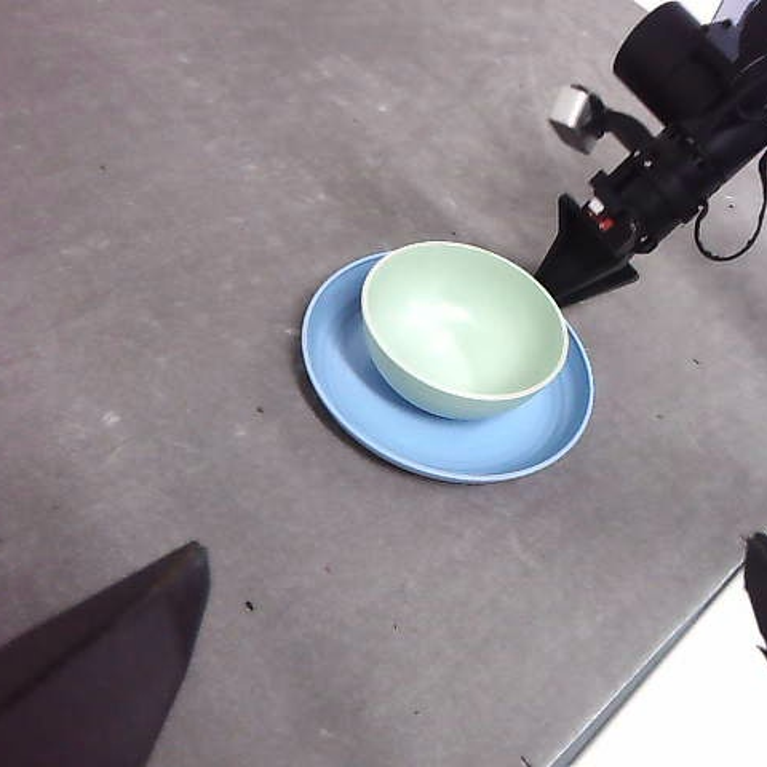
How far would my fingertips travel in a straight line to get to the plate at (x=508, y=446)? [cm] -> Around 34.8 centimetres.
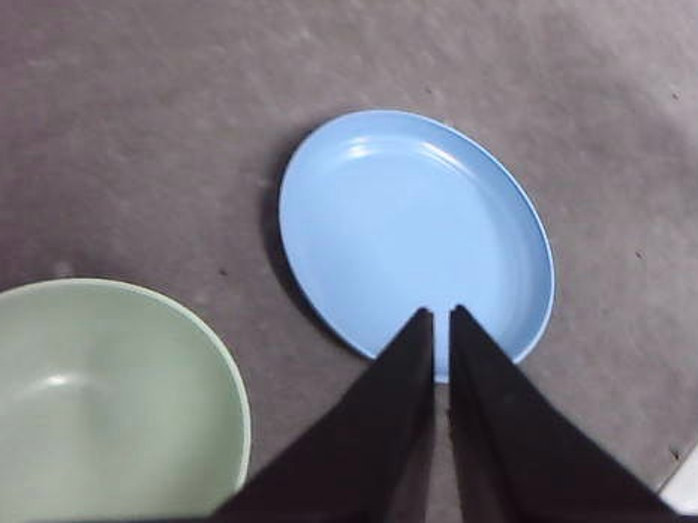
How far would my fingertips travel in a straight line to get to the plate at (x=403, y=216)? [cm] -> Around 34.9 centimetres.
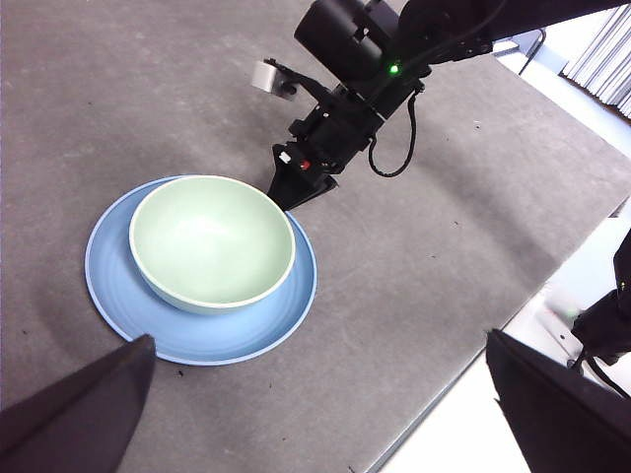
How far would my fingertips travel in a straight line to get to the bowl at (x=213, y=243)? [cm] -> Around 33.0 centimetres.
